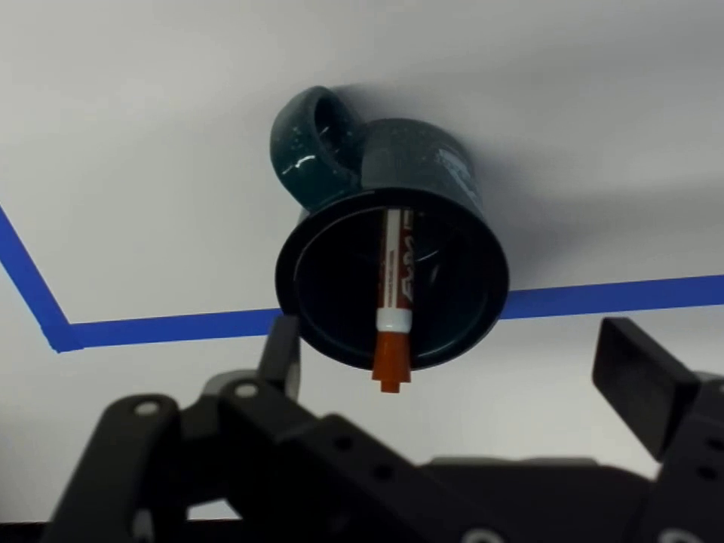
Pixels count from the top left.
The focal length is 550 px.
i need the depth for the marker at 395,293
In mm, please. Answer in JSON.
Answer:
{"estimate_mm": 265}
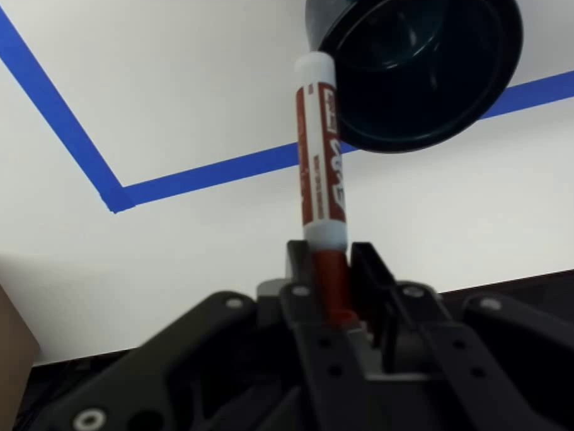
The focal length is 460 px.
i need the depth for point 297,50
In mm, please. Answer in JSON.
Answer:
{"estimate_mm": 328}
